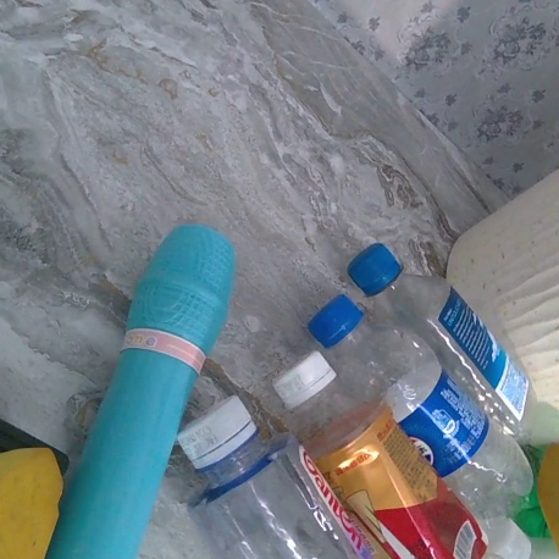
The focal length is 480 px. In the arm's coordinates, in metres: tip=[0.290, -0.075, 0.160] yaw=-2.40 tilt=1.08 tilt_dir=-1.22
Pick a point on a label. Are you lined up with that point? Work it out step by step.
Label: at (459, 320)
Where the gripper would land if lowered vertically: (116, 511)
Gap right in the image ≈ 0.183 m
Gap up in the image ≈ 0.117 m
Image right, in the arm's axes = (cos(yaw), sin(yaw)) = (cos(-2.40), sin(-2.40)) = (-0.737, -0.675)
Image up, in the arm's axes = (-sin(yaw), cos(yaw)) = (0.675, -0.737)
Move = gap right × image right + gap up × image up = 0.183 × (-0.737, -0.675) + 0.117 × (0.675, -0.737) = (-0.056, -0.210) m
New position = tip + move = (0.290, -0.075) + (-0.056, -0.210) = (0.234, -0.285) m
Distance to move = √((-0.056)² + (-0.210)²) = 0.217 m
Lined up (within 0.02 m)? 0.217 ≥ 0.02, so no
